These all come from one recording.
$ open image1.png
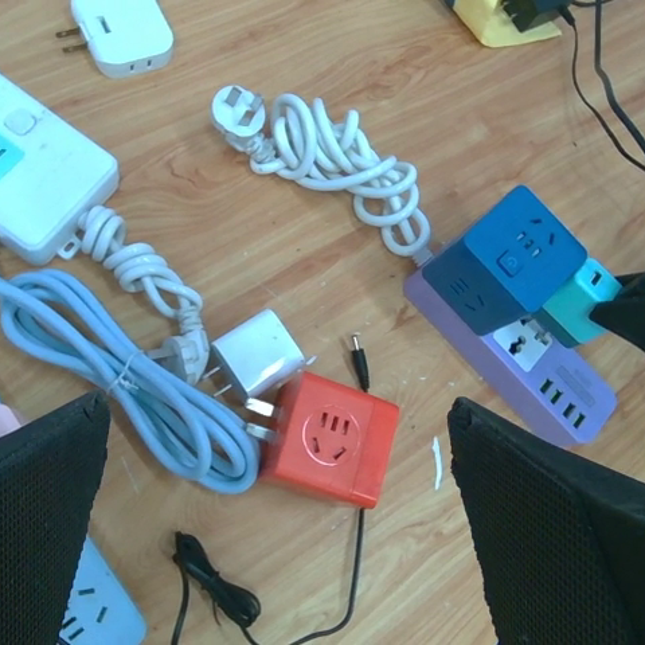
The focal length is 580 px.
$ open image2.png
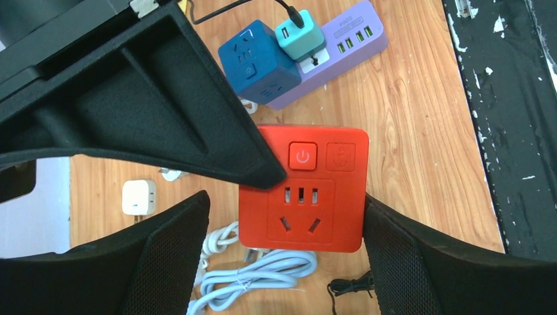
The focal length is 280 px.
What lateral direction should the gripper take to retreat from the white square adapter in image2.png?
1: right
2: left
1
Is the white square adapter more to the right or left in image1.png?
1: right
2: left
2
